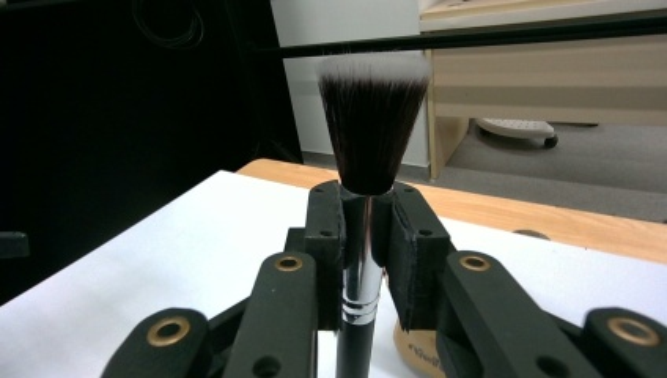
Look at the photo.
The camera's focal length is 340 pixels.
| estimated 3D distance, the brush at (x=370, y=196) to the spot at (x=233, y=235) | 437mm |
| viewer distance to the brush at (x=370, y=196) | 87mm |
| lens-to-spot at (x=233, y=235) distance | 491mm |
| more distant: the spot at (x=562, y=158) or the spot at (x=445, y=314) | the spot at (x=562, y=158) |
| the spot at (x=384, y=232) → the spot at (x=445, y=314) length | 27mm |
